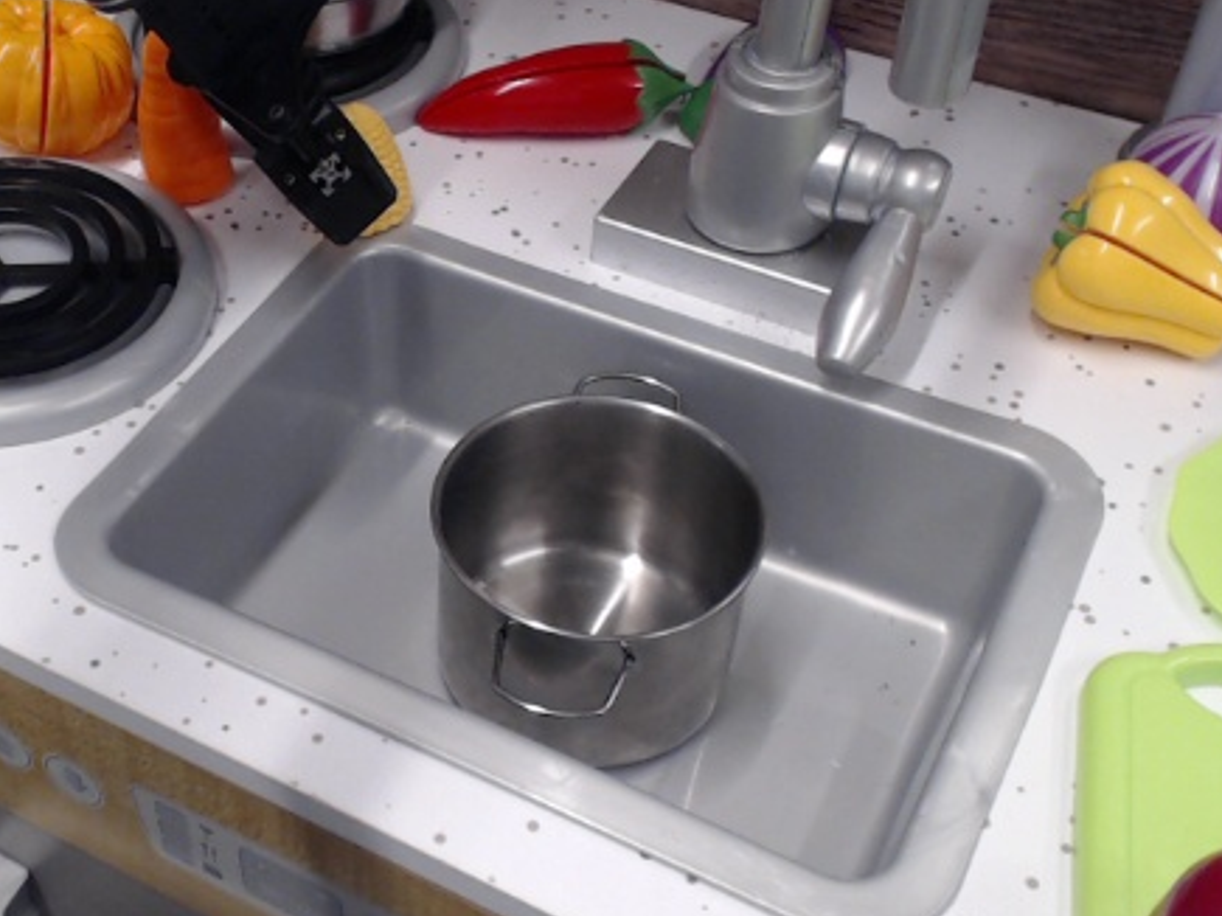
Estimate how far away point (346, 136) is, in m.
0.51
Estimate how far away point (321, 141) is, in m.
0.50
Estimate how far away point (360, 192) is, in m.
0.53
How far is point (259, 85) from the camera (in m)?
0.50
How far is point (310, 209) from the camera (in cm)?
51.9
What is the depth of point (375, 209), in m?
0.54
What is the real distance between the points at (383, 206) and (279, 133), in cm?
6.4
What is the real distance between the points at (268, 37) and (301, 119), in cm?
3.8
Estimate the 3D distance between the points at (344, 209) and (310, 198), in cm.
2.2
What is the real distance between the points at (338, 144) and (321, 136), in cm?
0.7
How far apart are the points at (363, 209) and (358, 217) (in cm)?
0.3
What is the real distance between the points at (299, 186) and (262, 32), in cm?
4.6
